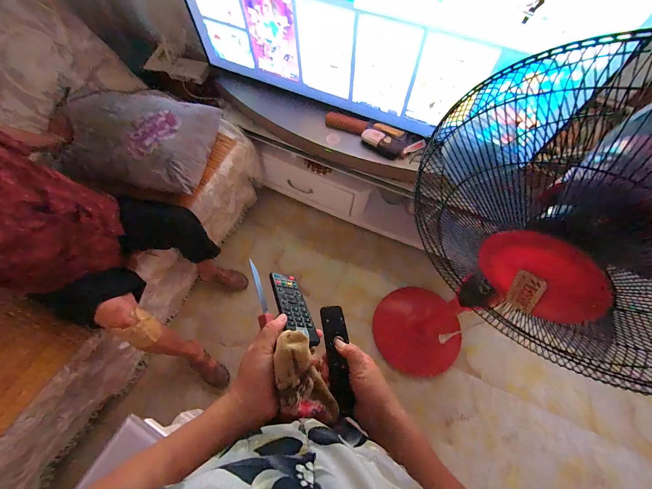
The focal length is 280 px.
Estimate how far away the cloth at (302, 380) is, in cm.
34.4
